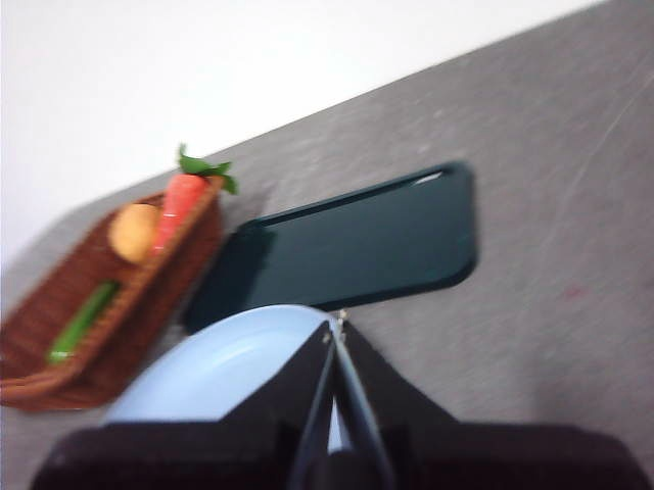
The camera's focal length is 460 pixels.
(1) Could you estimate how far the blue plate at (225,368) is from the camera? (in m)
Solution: approx. 0.346 m
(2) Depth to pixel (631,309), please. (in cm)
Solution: approx. 23.9 cm
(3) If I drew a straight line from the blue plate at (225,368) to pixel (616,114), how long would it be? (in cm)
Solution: approx. 37.2 cm
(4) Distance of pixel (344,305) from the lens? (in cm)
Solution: approx. 34.3 cm
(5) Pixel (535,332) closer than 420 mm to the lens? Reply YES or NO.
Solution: YES
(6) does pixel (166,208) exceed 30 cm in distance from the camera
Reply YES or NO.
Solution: YES
